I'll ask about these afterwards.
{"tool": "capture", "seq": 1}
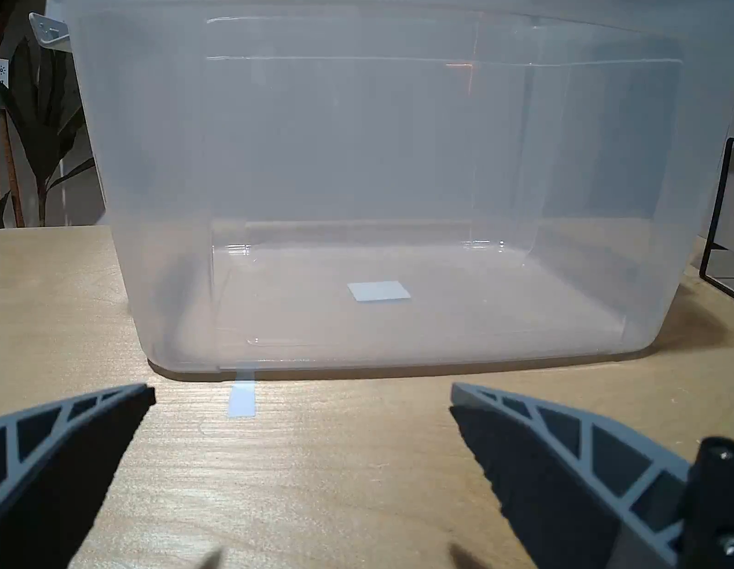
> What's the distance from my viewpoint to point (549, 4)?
18.3 centimeters
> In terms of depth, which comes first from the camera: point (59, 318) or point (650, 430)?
point (650, 430)
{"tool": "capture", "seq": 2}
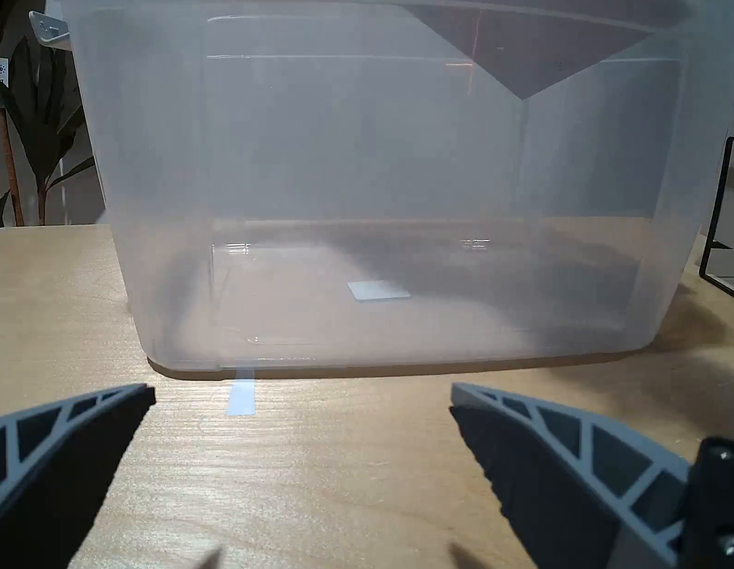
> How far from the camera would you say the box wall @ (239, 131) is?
18.7 centimeters
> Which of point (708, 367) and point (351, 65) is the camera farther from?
point (708, 367)
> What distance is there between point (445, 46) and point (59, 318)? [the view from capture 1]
31.0 centimeters
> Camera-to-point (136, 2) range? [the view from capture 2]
15.4 centimeters
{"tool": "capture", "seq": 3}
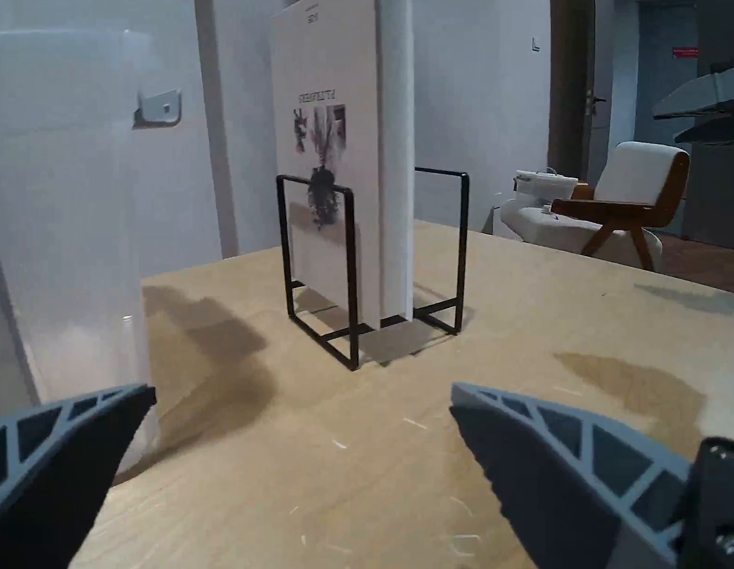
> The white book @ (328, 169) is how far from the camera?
33.9 centimeters
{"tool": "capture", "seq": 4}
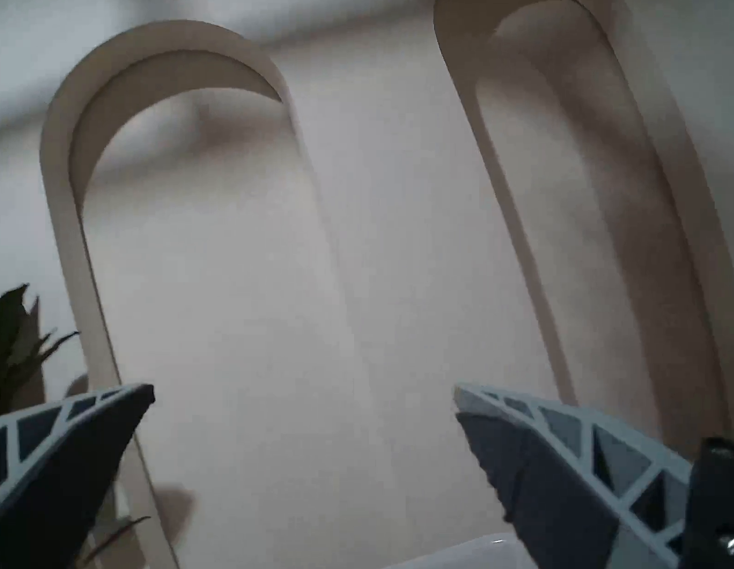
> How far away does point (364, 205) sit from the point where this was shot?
130.6 centimeters
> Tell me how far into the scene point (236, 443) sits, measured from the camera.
139.2 centimeters
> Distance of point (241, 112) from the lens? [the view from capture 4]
144.7 centimeters
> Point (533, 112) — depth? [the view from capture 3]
306.5 centimeters
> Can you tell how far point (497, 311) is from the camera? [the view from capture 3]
44.7 centimeters
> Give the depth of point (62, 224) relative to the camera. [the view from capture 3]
17.0 centimeters
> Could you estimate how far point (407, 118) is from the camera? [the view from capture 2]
19.8 centimeters
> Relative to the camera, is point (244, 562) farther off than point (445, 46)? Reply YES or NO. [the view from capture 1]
NO
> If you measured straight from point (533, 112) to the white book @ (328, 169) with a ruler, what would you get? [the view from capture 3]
316.7 centimeters
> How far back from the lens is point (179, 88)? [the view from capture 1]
17.4 centimeters
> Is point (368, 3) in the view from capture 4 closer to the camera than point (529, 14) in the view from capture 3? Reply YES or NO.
YES
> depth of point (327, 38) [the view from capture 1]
17.4 centimeters
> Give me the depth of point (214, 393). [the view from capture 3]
31.7 centimeters
